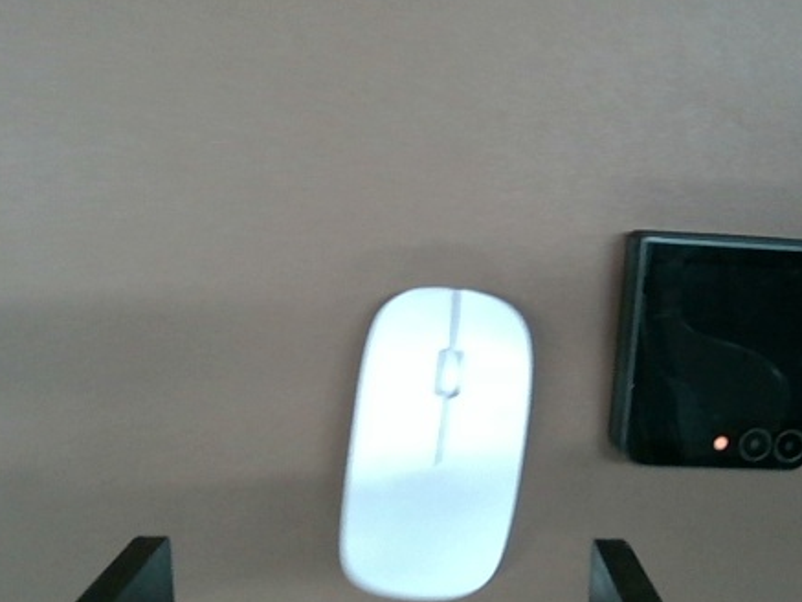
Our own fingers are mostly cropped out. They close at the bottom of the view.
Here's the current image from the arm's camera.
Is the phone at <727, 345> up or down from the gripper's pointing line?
Up.
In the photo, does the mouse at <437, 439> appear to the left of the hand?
No.
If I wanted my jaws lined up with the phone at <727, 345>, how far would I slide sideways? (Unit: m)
0.115 meters right.
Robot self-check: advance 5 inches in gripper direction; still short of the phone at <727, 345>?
No.
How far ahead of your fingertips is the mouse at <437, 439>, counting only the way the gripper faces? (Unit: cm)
7.1 centimeters.
